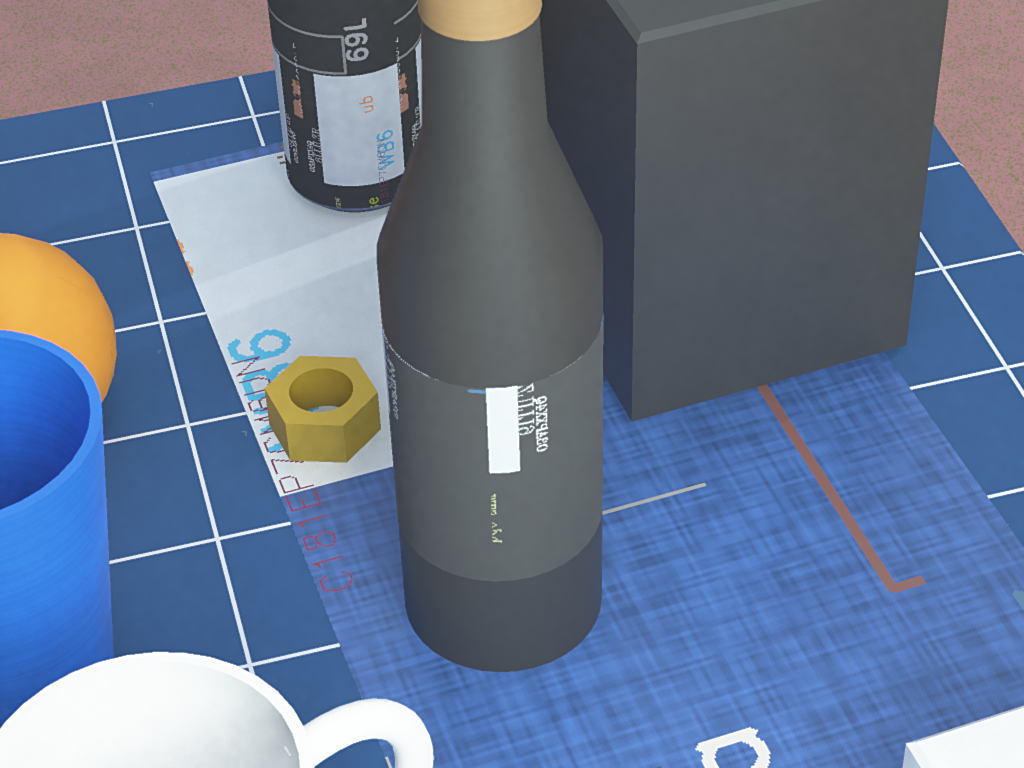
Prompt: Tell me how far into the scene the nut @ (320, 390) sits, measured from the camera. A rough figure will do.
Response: That's 0.77 m.

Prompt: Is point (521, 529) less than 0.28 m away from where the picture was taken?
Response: No

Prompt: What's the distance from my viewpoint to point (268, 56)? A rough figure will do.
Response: Roughly 2.28 m.

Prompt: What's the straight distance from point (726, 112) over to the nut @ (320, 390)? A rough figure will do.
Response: 0.17 m

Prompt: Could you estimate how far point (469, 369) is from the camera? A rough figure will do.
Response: Its depth is about 0.61 m.

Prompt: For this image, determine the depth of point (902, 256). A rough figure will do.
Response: 0.76 m from the camera.

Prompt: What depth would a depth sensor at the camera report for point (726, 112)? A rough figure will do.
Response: 0.69 m or so.

